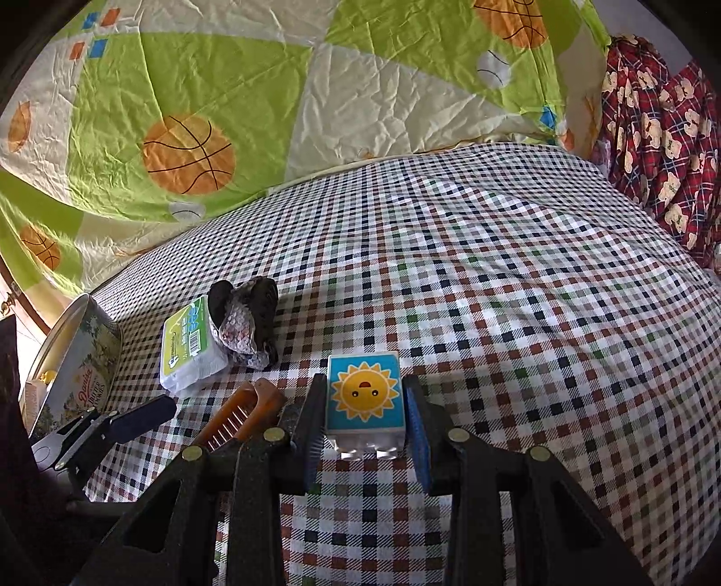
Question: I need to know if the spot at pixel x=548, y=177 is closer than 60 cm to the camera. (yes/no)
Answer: Yes

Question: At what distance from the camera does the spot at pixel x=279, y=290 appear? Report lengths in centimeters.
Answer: 22.3 cm

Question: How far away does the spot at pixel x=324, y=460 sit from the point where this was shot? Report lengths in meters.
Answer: 0.120 m

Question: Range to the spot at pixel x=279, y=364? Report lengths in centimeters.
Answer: 17.0 cm

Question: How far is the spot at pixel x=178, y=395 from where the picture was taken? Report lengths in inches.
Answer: 6.7 in

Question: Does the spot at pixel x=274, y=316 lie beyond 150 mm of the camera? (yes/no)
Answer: Yes

